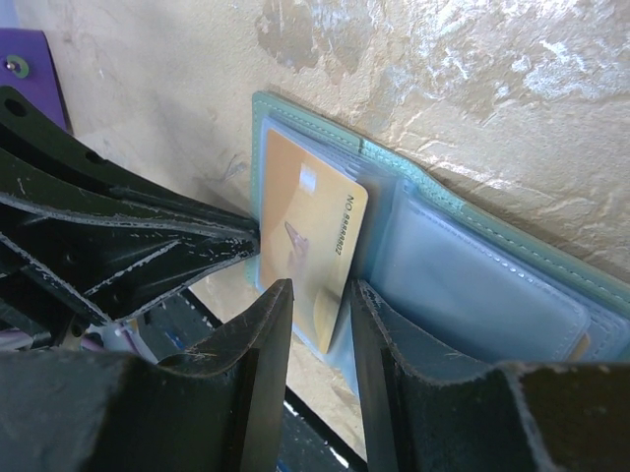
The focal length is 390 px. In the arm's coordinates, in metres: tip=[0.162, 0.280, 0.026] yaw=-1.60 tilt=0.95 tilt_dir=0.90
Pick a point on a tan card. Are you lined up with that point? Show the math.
Tan card: at (310, 231)
Spot straight below the gripper: (331, 283)
Offset right in the image: about -0.011 m
Offset up in the image: about 0.019 m
Image right, in the arm's axes = (cos(yaw), sin(yaw)) = (cos(-1.60), sin(-1.60)) = (-0.029, -1.000)
Image up, in the arm's axes = (-sin(yaw), cos(yaw)) = (1.000, -0.029)
Move = offset right * image right + offset up * image up = -0.011 * (-0.029, -1.000) + 0.019 * (1.000, -0.029) = (0.019, 0.010) m
Goal = tip + move = (0.162, 0.280) + (0.019, 0.010) = (0.181, 0.290) m
Length of the move = sqrt(0.019^2 + 0.010^2) = 0.021 m
Lined up (within 0.02 m)? 0.021 >= 0.02, so no
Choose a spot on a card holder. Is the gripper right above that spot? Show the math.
Card holder: at (472, 285)
Spot straight below the gripper: (331, 283)
Offset right in the image: about 0.055 m
Offset up in the image: about 0.018 m
Image right, in the arm's axes = (cos(yaw), sin(yaw)) = (cos(-1.60), sin(-1.60)) = (-0.029, -1.000)
Image up, in the arm's axes = (-sin(yaw), cos(yaw)) = (1.000, -0.029)
Move = offset right * image right + offset up * image up = 0.055 * (-0.029, -1.000) + 0.018 * (1.000, -0.029) = (0.016, -0.056) m
Goal = tip + move = (0.162, 0.280) + (0.016, -0.056) = (0.178, 0.224) m
Length of the move = sqrt(0.016^2 + (-0.056)^2) = 0.058 m
Lined up (within 0.02 m)? 0.058 >= 0.02, so no
